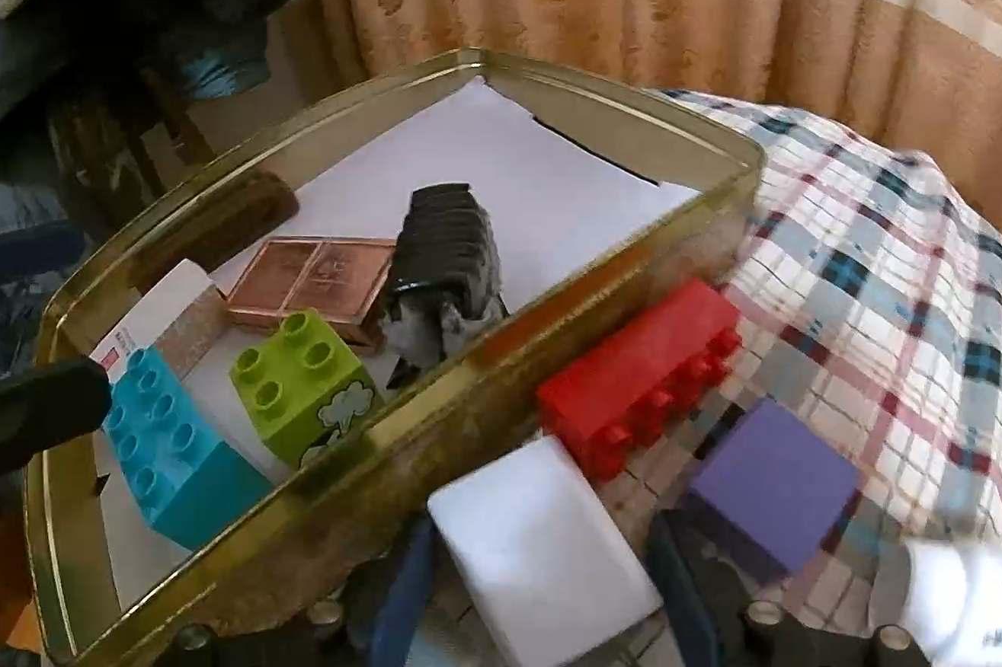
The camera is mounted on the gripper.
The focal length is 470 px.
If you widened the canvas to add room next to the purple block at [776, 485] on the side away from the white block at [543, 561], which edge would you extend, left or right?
right

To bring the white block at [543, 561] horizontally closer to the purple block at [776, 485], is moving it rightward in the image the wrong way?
no

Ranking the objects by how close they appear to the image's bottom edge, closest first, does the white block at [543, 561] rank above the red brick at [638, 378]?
yes

